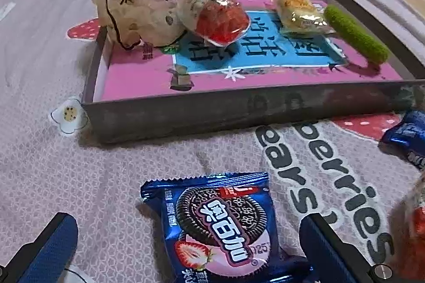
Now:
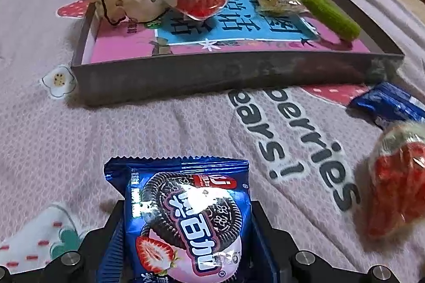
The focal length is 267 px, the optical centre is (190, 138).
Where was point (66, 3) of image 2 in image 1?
[77, 23]
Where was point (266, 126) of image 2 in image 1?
[298, 170]
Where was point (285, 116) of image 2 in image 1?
[317, 157]
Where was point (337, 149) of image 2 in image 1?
[372, 194]
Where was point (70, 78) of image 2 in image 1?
[81, 112]
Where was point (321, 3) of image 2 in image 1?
[348, 23]
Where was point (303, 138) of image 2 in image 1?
[336, 183]
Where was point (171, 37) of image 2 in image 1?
[190, 64]
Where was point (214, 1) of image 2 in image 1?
[236, 24]
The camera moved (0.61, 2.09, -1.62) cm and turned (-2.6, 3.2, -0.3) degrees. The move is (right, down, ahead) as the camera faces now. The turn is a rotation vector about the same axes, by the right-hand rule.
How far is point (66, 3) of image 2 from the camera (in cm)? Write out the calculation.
Match in image 1: (77, 23)
Lens distortion: too large to triangulate
Depth by eye: about 29.0 cm
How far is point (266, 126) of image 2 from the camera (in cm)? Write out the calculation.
Match in image 1: (298, 170)
Lens distortion: too large to triangulate
Depth by eye: about 17.5 cm
